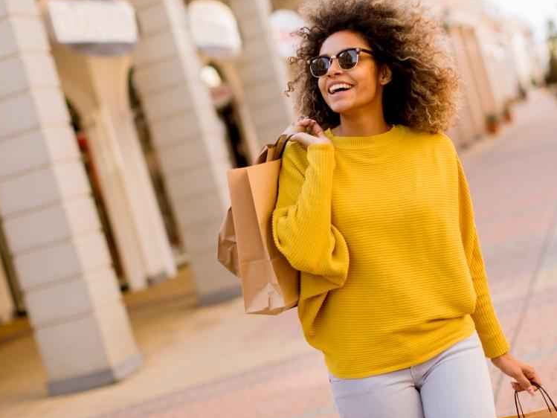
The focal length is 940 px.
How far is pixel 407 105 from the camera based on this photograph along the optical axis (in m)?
2.79

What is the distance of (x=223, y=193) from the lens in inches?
495

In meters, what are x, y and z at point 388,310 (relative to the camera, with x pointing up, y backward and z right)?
(-0.27, -2.53, 0.30)

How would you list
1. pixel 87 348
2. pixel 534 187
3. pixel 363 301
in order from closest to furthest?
1. pixel 363 301
2. pixel 87 348
3. pixel 534 187

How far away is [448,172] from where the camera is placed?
2697 mm

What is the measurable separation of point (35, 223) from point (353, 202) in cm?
677

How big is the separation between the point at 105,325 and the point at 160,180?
1058 centimetres

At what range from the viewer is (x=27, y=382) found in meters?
10.0

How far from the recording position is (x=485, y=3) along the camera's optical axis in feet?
246

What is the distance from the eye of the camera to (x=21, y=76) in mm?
8750

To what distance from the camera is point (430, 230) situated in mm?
2580

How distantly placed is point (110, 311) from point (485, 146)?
27.5 meters

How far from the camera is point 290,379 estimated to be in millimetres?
7175

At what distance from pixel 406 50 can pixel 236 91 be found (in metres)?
19.7

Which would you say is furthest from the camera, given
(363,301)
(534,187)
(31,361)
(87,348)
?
(534,187)

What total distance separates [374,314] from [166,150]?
10375 mm

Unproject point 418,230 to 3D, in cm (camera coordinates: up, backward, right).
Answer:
(-6, -257, 38)

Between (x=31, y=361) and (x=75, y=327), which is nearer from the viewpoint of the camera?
(x=75, y=327)

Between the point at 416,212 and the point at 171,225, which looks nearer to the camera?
the point at 416,212

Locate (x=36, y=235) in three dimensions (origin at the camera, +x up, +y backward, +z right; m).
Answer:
(-0.25, -8.86, -2.27)

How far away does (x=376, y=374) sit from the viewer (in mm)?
2529

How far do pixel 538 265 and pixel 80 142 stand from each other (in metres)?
10.2
